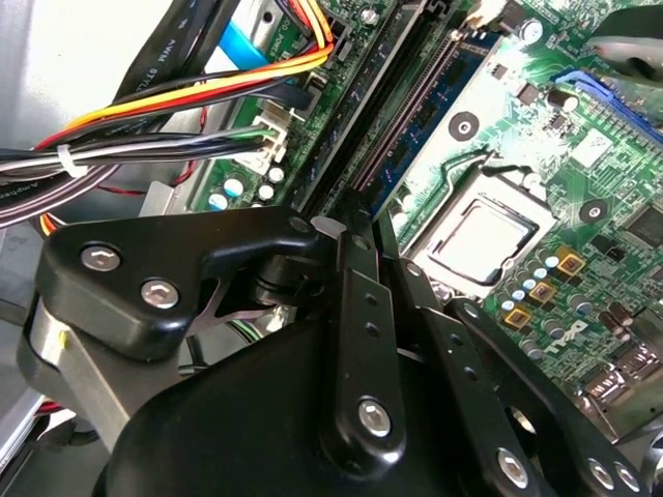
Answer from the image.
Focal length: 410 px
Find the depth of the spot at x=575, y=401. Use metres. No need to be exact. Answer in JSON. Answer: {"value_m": 0.24}
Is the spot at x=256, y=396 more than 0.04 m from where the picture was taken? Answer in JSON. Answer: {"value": true}
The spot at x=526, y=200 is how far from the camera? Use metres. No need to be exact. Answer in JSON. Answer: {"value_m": 0.17}
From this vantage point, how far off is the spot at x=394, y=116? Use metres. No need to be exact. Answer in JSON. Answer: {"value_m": 0.15}
